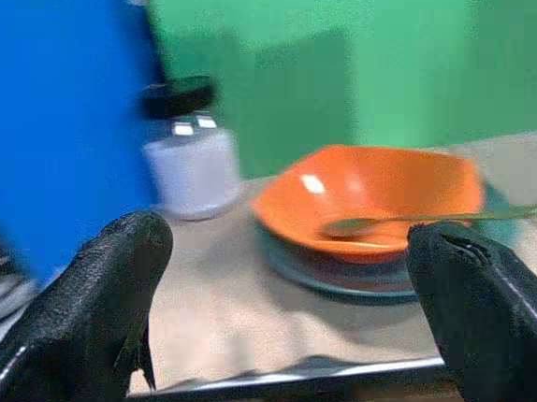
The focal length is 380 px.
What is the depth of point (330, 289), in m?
0.287
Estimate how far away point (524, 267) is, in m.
0.068
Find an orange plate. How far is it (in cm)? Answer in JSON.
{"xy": [339, 182], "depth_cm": 39.6}
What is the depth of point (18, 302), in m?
0.362
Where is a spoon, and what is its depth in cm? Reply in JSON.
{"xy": [349, 227], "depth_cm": 35.1}
